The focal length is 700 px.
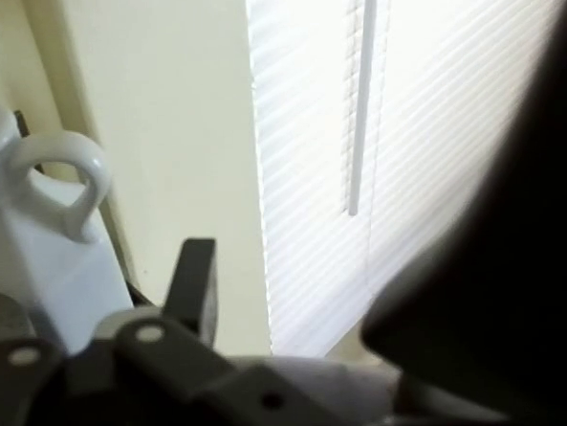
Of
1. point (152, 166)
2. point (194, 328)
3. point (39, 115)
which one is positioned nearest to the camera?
point (194, 328)

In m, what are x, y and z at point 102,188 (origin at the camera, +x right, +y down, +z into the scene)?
(-0.057, -0.008, 0.220)

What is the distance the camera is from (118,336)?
11.5 centimetres

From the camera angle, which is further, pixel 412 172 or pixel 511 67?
pixel 511 67

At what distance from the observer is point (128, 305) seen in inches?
11.11

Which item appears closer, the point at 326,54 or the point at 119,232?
the point at 119,232

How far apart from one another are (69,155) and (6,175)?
0.066ft

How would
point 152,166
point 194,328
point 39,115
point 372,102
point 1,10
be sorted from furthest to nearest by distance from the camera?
1. point 372,102
2. point 152,166
3. point 39,115
4. point 1,10
5. point 194,328

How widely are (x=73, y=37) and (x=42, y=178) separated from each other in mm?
51

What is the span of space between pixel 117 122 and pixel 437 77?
1.694ft

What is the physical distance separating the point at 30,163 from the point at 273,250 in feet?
1.431

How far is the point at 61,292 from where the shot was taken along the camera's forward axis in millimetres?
236

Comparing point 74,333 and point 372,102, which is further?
point 372,102

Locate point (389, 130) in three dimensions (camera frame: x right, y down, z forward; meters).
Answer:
(0.106, -0.082, 0.699)

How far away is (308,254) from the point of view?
0.696m

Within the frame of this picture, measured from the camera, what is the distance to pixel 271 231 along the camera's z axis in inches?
24.29

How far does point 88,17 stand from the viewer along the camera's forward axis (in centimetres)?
23.9

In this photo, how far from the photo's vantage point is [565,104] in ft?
0.228

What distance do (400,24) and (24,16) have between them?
0.433m

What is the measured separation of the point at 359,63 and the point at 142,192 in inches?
13.14

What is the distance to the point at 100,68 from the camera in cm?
25.4

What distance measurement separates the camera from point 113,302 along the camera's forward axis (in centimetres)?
26.7

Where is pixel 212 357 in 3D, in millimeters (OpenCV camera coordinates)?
(-11, 22, 108)
